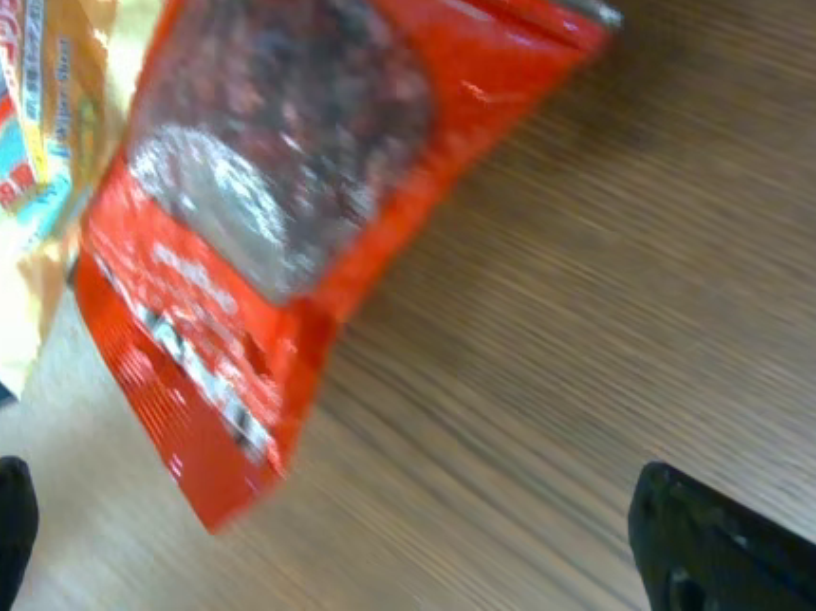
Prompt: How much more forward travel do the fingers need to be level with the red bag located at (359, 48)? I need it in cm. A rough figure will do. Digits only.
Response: 7

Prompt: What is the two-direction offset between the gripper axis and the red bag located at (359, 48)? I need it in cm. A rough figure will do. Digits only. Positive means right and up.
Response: 1, 6

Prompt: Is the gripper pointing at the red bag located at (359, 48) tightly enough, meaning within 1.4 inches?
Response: no

